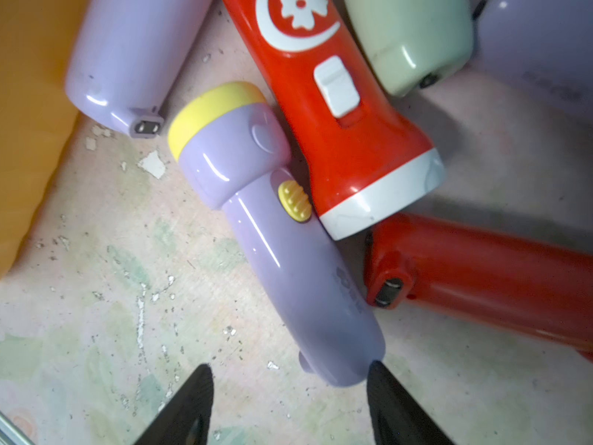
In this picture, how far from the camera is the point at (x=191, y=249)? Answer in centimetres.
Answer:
14.3 centimetres
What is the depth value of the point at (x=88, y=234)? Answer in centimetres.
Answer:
15.0 centimetres
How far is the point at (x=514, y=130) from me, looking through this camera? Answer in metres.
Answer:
0.119 metres
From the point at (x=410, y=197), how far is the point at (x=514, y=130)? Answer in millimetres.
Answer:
77 millimetres
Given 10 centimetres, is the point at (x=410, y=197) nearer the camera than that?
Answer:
yes
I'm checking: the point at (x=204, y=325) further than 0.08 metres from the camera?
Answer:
yes
